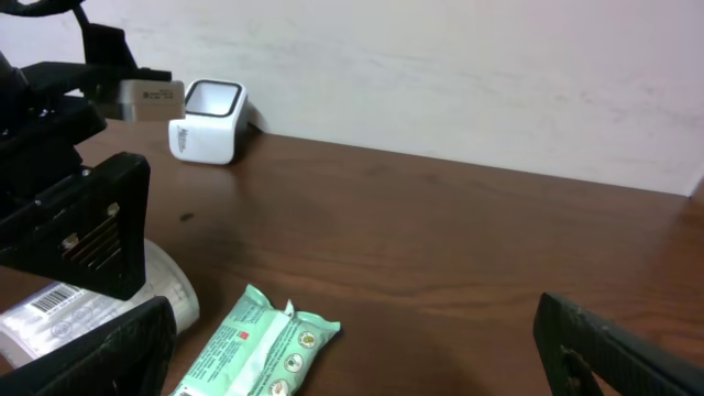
(1) how far do the fingers have to go forward to get to the pale green wipes packet
In inches, please. Return JSON.
Solution: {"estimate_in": 4.0}
(2) I'm aiming for the pale green wipes packet: left or right from here? Return JSON.
Solution: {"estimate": "left"}
